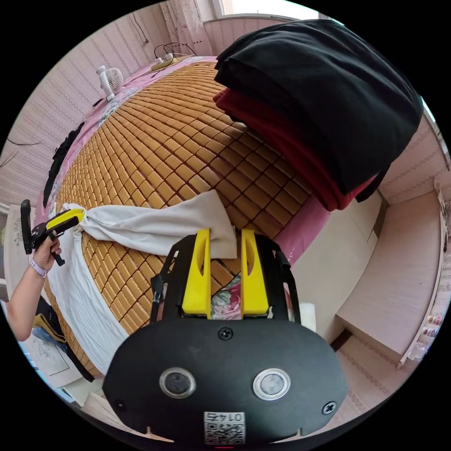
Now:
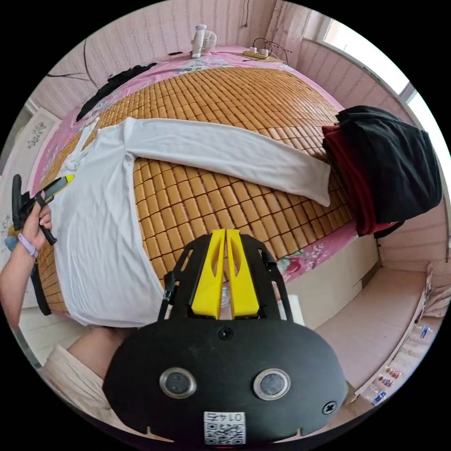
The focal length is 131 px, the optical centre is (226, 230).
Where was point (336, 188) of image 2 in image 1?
[270, 162]
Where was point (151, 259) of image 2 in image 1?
[118, 320]
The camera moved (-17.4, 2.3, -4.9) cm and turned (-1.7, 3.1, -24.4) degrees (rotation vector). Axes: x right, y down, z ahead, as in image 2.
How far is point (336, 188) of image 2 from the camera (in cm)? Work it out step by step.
Match in image 1: (270, 162)
Lens distortion: too large to triangulate
Depth by eye ≈ 25.8 cm
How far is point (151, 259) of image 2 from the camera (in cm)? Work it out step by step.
Match in image 1: (118, 320)
Lens distortion: too large to triangulate
Depth by eye ≈ 23.2 cm
